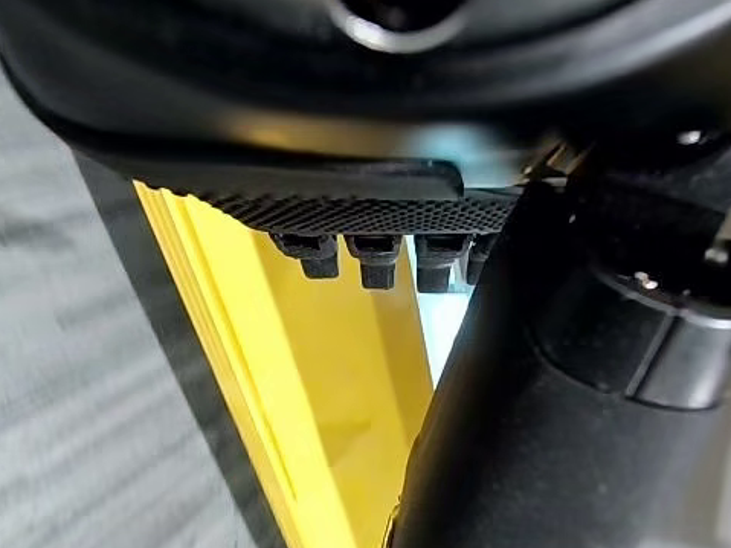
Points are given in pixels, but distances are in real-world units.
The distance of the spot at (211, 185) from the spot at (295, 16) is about 2.9 cm.
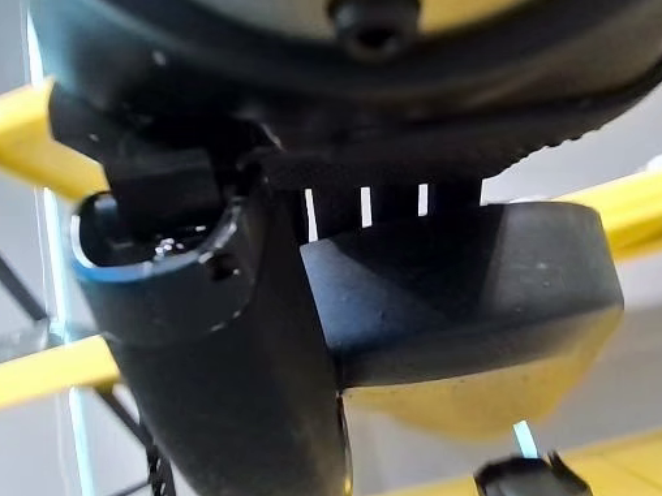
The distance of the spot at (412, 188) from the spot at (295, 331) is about 5.3 cm.
